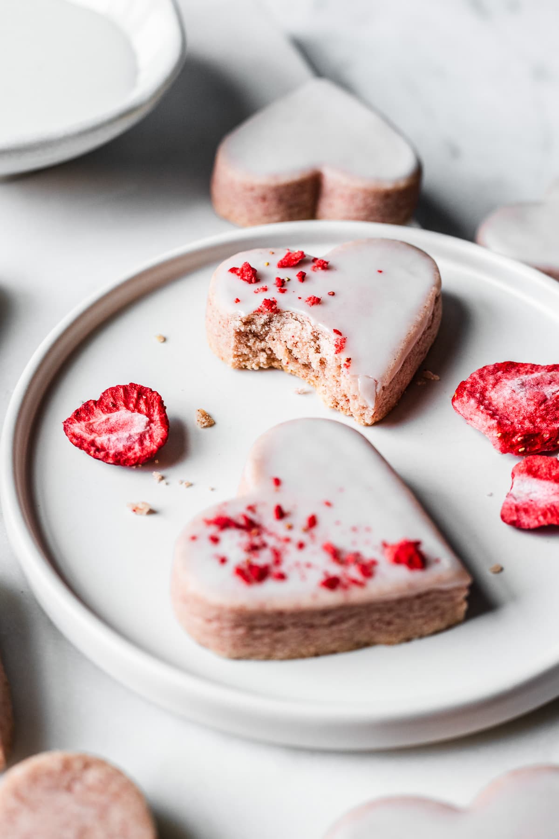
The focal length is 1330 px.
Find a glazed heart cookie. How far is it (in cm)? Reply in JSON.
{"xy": [315, 553], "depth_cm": 27.6}
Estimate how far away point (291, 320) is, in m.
0.329
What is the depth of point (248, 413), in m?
0.329
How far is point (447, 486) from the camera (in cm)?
31.3
